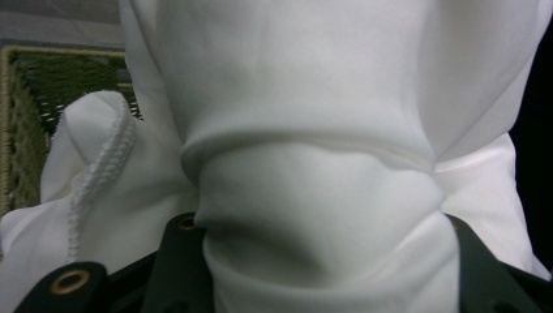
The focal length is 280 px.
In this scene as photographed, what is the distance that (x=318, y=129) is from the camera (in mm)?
63

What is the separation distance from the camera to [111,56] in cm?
32.2

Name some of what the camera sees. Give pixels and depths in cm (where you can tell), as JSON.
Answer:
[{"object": "white drawstring", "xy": [98, 176]}, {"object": "cloth", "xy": [313, 131], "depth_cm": 6.3}]

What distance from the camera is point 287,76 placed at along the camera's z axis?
0.07 m

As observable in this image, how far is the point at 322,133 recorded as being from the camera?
0.207ft
